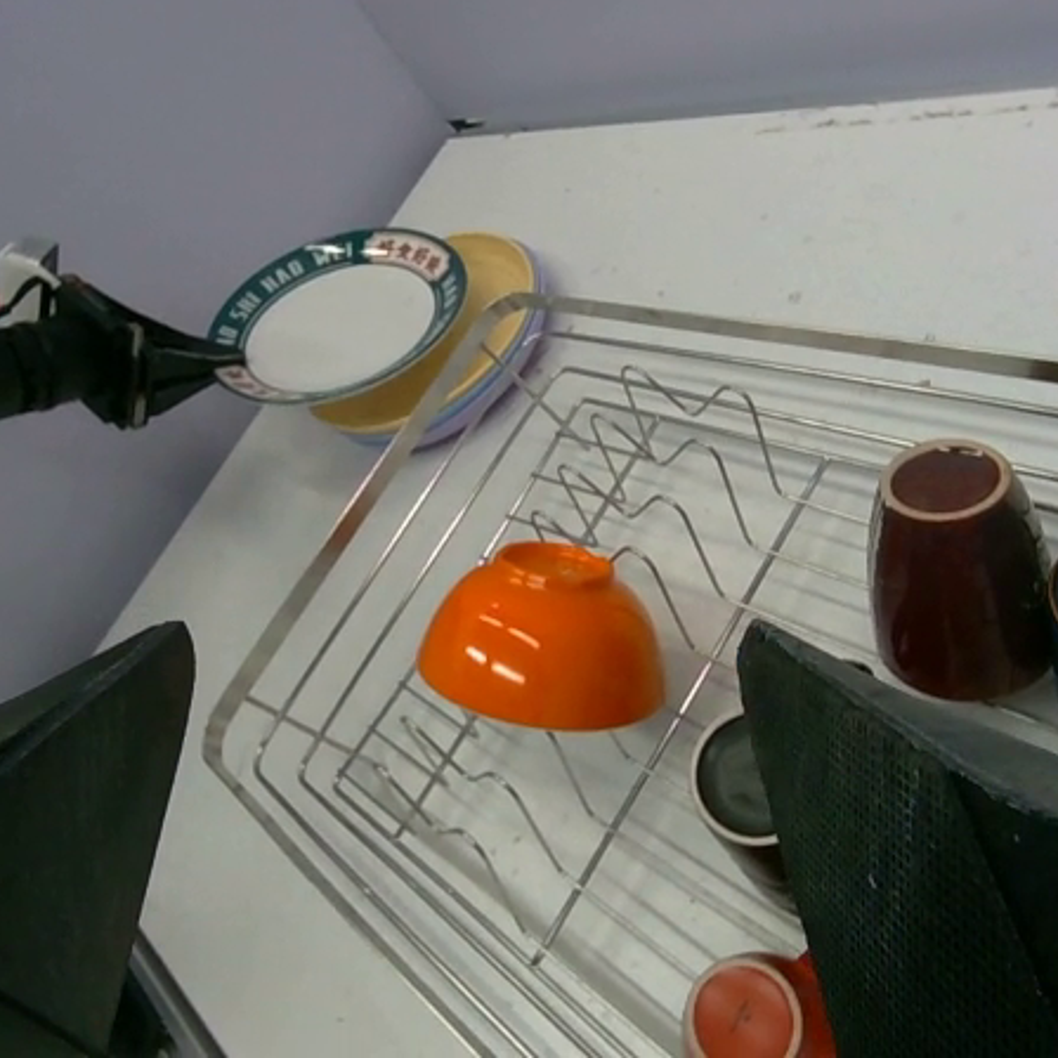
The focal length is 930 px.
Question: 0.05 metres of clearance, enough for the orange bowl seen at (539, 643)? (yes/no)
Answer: No

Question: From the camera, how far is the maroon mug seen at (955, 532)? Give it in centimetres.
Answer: 30.8 centimetres

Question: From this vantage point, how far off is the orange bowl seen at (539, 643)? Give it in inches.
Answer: 15.3 inches

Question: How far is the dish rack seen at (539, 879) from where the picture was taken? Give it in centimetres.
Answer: 45.2 centimetres

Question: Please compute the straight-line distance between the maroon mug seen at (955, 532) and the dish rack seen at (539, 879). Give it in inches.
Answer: 10.2 inches

